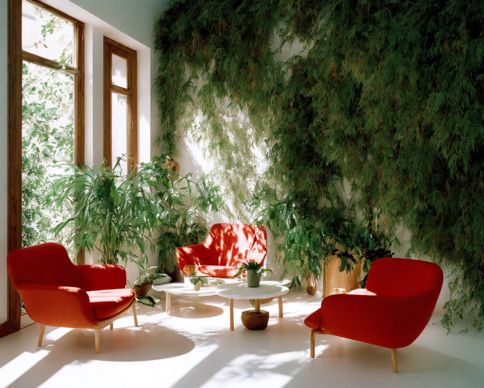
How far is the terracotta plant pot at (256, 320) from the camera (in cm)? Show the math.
Edges: (241, 318), (268, 318)
True size: about 26.2 cm
Apparent size = 268 - 241 = 27 px
Focal length: about 420 px
Depth = focal length * true size / apparent size = 420 * 26.2 / 27 = 407.6 cm
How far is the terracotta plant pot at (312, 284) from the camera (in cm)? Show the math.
Edges: (309, 271), (310, 294)
True size: about 28.8 cm
Apparent size = sqrt((310 - 309)^2 + (294 - 271)^2) = 23 px
Depth = focal length * true size / apparent size = 420 * 28.8 / 23 = 525.9 cm
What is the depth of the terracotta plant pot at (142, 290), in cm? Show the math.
Edges: (133, 287), (151, 287)
True size: about 21.0 cm
Apparent size = 151 - 133 = 18 px
Depth = focal length * true size / apparent size = 420 * 21.0 / 18 = 490.0 cm
